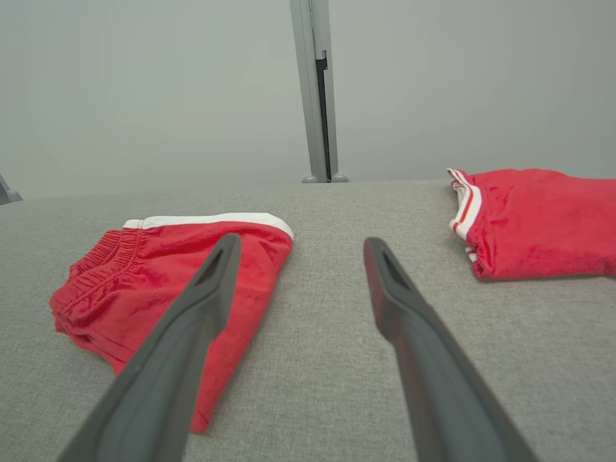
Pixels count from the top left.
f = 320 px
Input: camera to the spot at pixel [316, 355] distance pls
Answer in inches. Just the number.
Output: 8.2
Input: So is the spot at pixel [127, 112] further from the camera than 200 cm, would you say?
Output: no
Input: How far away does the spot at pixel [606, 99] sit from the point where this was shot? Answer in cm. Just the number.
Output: 54.9
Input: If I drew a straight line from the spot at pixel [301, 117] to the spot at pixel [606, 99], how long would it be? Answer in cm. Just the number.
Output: 57.0
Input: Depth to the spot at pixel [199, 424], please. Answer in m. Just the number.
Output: 0.173
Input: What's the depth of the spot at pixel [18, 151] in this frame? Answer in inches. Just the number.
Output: 33.6
